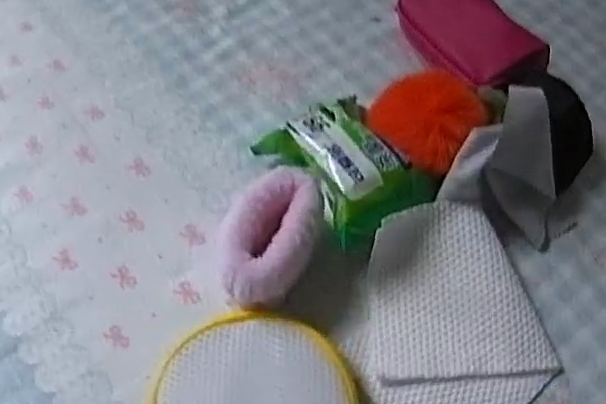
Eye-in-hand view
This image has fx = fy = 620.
Operator: If this image were projected onto a thin screen and watched from behind the screen, would the pink fuzzy cuff appear to the left or right of the green wipes pack?
Robot: right
Operator: From the camera's view, would pushing the green wipes pack on its left side make it slide toward the pink fuzzy cuff?
Robot: no
